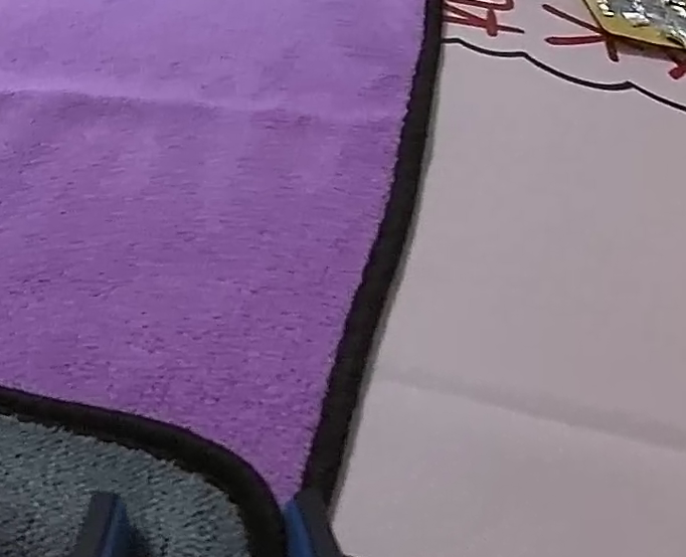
1. the camera and the spot at pixel (618, 380) less than 20 cm apart? Reply YES or NO.
YES
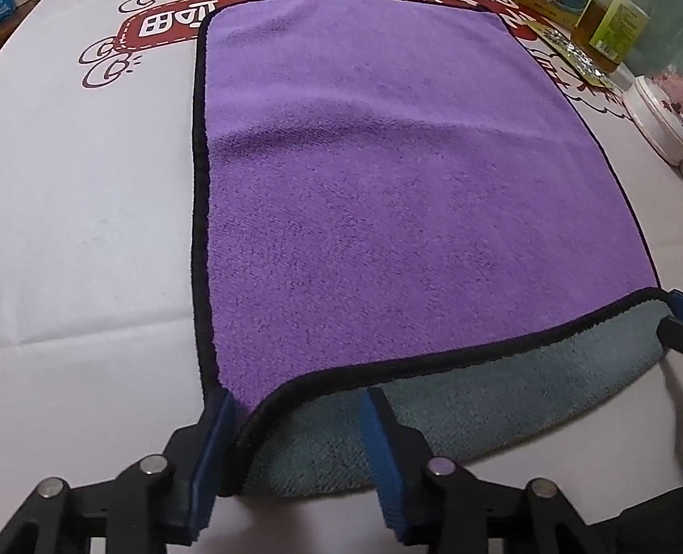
2. the camera and the spot at pixel (344, 17) less than 35 cm apart? Reply YES or NO.
YES
